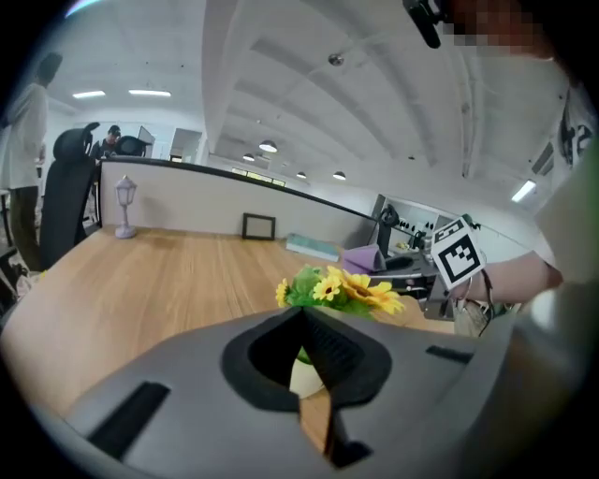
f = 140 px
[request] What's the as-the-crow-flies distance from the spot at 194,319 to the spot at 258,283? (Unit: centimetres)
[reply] around 16.9 cm
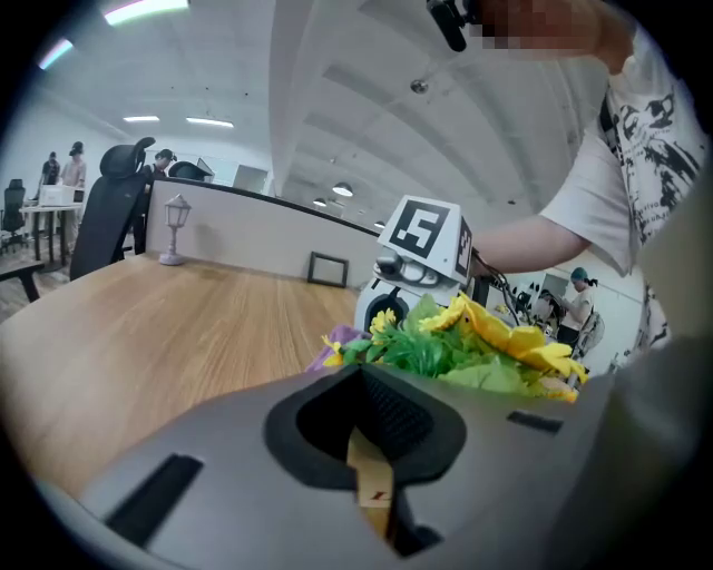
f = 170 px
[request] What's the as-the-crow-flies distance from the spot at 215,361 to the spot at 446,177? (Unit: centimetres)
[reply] around 531.2 cm
